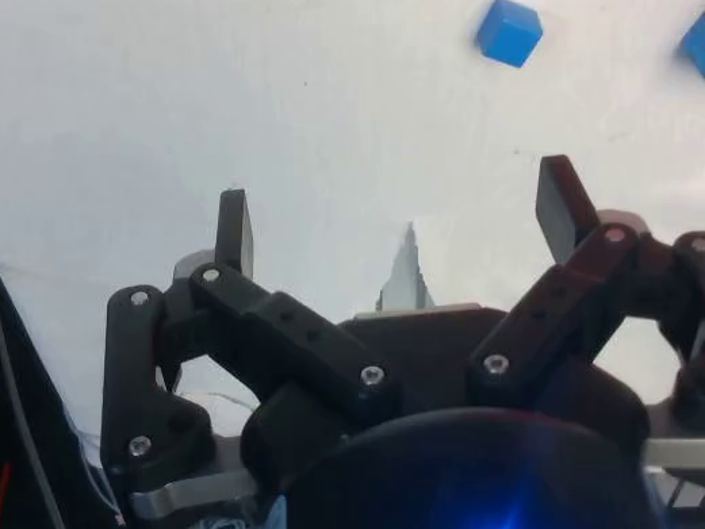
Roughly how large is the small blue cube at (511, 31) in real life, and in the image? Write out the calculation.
Physical span ≈ 3.9 cm
Opposite edges: (497, 60), (524, 5)
Apparent span = sqrt((524 - 497)^2 + (60 - 5)^2) = 61 px
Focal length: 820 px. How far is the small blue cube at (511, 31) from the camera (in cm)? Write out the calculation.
Distance from the camera = focal length * physical span / apparent span = 820 * 3.9 / 61 = 52.4 cm
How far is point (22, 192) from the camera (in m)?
0.674
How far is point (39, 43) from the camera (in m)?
0.574
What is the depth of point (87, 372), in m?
0.858
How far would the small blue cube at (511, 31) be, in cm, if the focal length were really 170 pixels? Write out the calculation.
Distance from the camera = focal length * physical span / apparent span = 170 * 3.9 / 61 = 10.9 cm
